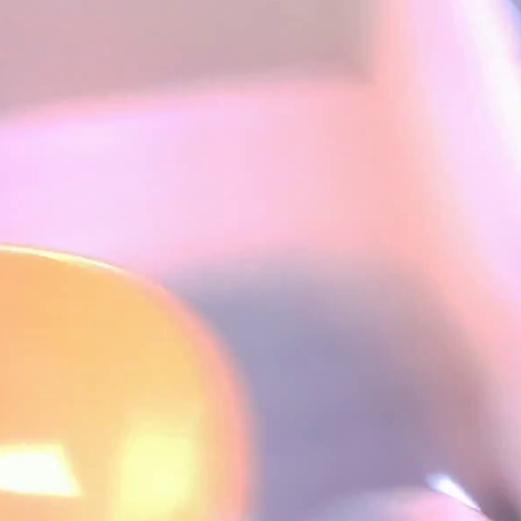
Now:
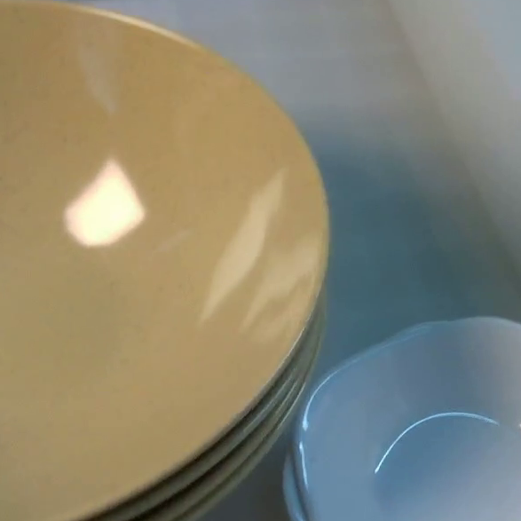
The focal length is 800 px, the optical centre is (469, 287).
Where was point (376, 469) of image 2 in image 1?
out of view
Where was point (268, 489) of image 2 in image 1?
out of view
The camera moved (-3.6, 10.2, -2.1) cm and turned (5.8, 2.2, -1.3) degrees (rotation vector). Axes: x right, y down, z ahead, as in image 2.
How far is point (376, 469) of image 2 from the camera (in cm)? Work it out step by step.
Same point in image 1: out of view, so can't triangulate
Estimated depth ~ 32.6 cm
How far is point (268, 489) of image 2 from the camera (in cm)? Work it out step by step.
Same point in image 1: out of view, so can't triangulate
Estimated depth ~ 35.3 cm
